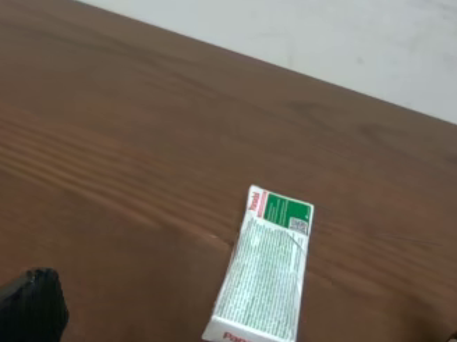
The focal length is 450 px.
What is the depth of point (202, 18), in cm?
61.2
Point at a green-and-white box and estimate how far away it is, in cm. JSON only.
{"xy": [254, 323], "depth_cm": 25.0}
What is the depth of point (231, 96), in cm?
51.9
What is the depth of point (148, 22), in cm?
63.2
